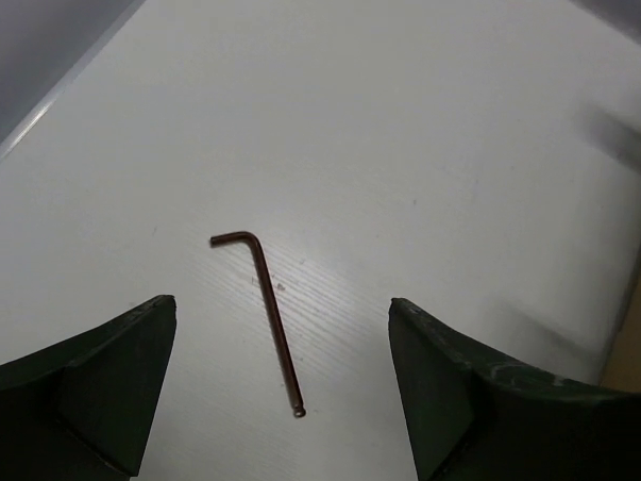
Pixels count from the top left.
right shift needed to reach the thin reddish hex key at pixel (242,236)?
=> no
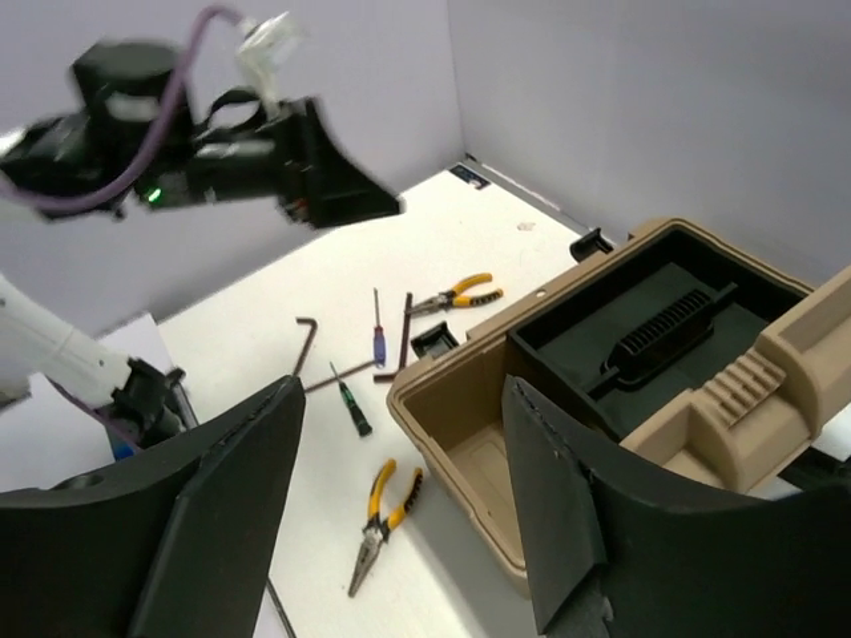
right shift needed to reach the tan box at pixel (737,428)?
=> yes
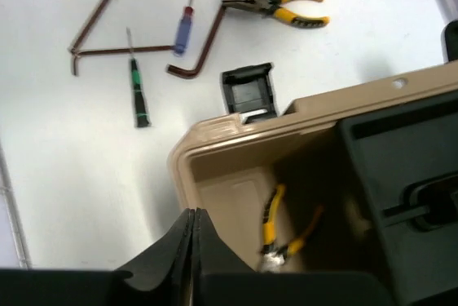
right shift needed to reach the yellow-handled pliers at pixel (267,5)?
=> yes
